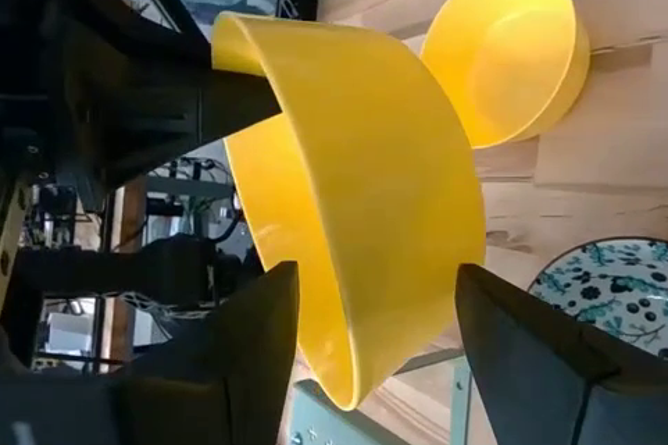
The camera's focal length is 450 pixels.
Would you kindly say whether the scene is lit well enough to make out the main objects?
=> Yes, the main objects are lit well enough to see clearly.
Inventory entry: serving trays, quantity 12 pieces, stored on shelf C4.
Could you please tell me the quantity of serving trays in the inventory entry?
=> 12 pieces
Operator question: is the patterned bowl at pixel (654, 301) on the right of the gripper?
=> Yes.
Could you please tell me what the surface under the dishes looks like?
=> It is a light surface with visible wood grain.
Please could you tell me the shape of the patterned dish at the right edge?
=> Round
